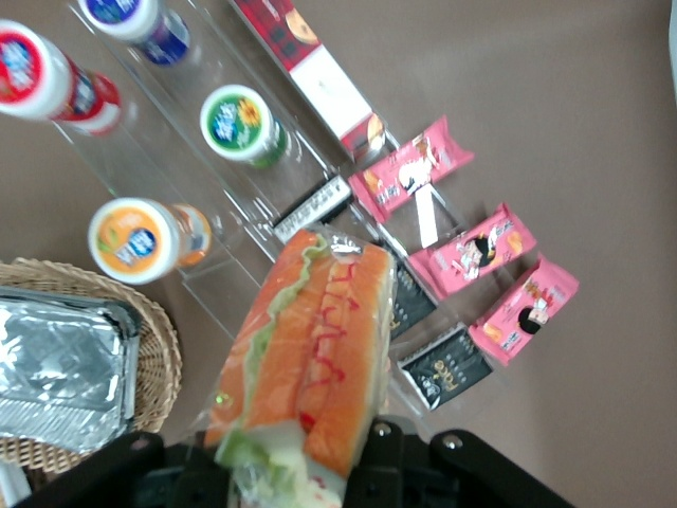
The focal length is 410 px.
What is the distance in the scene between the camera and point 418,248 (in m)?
0.491

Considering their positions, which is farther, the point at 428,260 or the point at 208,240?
the point at 428,260

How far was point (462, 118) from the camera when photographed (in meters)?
0.478

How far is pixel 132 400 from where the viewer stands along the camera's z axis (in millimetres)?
449

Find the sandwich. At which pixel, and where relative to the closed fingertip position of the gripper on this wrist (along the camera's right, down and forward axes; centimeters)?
(306, 348), offset (-0.1, -2.7, -4.0)

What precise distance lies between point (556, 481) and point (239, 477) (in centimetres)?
57.2

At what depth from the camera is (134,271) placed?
263 mm

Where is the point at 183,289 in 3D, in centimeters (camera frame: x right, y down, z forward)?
(-19.5, 4.3, 49.9)

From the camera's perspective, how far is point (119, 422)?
1.474ft

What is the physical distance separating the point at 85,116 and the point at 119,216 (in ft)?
0.333

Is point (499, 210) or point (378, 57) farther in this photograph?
point (378, 57)

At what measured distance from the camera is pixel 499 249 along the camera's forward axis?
16.69 inches

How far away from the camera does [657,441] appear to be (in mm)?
513

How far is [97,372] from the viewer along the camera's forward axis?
0.451m

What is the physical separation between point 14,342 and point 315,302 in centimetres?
48.4

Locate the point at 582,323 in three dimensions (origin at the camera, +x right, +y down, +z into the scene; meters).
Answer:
(0.295, 0.085, 0.499)

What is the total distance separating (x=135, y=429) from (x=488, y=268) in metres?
0.438

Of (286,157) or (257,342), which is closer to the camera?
(257,342)
